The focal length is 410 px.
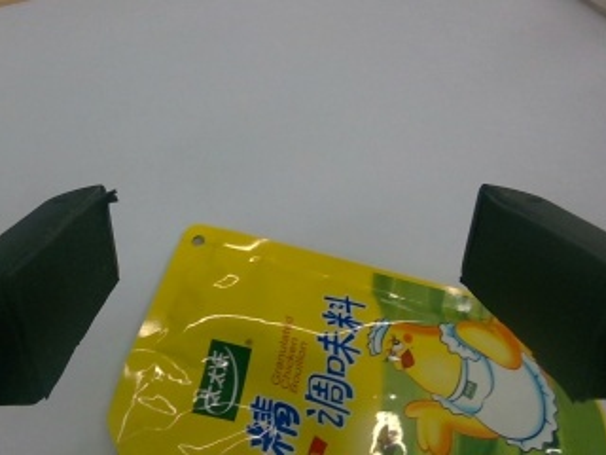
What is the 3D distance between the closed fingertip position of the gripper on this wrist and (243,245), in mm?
111

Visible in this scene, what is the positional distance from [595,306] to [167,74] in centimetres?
29.0

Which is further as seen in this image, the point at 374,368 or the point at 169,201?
the point at 169,201

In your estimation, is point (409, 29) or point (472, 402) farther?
point (409, 29)

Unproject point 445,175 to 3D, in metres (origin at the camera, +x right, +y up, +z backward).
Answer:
(0.090, 0.033, -0.270)

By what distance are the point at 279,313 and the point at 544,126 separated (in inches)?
9.54

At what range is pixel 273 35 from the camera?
329 millimetres

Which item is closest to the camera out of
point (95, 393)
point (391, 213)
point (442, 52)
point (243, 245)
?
point (95, 393)

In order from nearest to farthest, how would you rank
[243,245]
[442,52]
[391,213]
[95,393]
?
[95,393] → [243,245] → [391,213] → [442,52]

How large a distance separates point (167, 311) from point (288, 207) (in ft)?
0.298

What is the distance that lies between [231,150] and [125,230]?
0.271 feet

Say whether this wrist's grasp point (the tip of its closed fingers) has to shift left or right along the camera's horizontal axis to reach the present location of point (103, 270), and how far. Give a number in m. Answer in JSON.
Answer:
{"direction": "left", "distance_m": 0.037}

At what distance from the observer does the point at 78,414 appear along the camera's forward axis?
167 millimetres

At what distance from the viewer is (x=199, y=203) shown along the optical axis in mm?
233

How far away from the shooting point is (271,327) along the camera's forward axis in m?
0.189

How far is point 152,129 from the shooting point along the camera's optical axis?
10.21 inches

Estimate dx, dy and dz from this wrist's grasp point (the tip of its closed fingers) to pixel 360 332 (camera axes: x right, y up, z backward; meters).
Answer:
(0.031, -0.052, -0.082)

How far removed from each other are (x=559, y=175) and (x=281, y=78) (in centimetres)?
19.8

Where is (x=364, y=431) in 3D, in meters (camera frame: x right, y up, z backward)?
(0.025, -0.082, -0.169)

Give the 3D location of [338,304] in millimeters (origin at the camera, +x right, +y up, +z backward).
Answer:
(16, -37, -199)

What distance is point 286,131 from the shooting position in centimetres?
27.3

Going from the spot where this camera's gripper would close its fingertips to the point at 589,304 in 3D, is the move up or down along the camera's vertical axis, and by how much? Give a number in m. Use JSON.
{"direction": "down", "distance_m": 0.017}

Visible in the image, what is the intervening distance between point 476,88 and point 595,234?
0.280m

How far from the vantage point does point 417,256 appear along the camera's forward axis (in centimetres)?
23.4

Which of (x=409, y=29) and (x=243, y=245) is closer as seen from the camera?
(x=243, y=245)

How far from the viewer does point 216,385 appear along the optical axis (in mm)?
174

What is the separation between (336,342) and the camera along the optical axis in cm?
18.6
